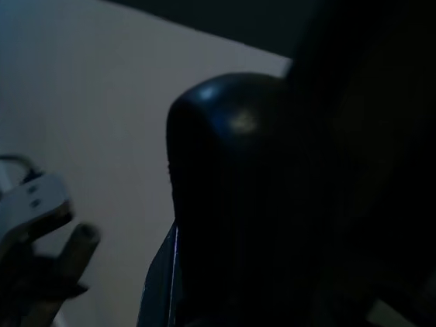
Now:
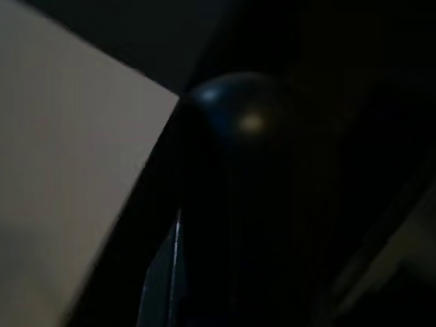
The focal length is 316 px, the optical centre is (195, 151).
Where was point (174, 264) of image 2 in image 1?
on the gripper
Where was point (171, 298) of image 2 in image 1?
on the gripper
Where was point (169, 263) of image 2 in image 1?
on the gripper
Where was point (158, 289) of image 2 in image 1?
on the gripper
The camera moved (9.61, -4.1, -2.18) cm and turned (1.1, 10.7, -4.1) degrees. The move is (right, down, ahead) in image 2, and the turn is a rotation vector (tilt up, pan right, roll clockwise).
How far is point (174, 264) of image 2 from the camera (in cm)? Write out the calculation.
Match in image 1: it moves with the camera, so can't triangulate
Depth ≈ 7.7 cm
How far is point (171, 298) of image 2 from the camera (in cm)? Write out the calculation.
Match in image 1: it moves with the camera, so can't triangulate
Depth ≈ 7.3 cm
